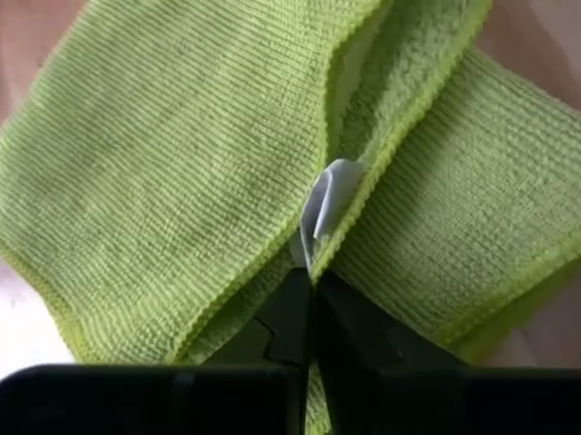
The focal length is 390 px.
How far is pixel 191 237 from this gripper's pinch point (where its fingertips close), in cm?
3.9

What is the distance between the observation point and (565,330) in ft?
0.276

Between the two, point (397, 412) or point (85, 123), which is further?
point (85, 123)

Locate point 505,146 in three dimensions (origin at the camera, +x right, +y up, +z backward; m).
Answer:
(0.050, 0.017, -0.092)

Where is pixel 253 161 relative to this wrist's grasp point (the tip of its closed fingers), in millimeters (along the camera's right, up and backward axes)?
(-18, 36, -1)

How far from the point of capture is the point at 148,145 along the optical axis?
12.2 centimetres

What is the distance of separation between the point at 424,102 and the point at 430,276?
0.140 feet

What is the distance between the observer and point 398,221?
9.7cm

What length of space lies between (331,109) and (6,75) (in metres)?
0.131

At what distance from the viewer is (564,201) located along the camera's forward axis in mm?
87

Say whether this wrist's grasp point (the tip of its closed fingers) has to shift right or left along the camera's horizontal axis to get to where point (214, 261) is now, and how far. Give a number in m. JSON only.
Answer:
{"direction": "left", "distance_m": 0.029}

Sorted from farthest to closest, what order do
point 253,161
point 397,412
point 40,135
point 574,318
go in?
point 40,135, point 253,161, point 574,318, point 397,412

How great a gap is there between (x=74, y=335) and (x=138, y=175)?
0.052m

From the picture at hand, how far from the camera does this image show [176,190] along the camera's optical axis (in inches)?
4.57

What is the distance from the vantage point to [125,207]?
120mm

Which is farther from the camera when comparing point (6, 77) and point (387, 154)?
point (6, 77)

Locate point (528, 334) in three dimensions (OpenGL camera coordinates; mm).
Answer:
(52, -26, -86)

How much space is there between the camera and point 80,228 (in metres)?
0.123

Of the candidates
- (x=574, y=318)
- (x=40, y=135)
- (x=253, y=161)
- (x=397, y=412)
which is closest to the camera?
(x=397, y=412)

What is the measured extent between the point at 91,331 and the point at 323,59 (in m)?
0.103

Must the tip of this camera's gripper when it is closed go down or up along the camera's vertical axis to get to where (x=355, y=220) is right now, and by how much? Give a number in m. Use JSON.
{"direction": "up", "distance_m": 0.019}

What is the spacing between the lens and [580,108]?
8.8 cm

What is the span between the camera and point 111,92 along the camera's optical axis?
0.128m

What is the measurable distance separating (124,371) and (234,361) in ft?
0.087

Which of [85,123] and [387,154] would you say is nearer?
[387,154]

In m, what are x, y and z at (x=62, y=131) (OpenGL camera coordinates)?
(-0.077, 0.029, -0.129)
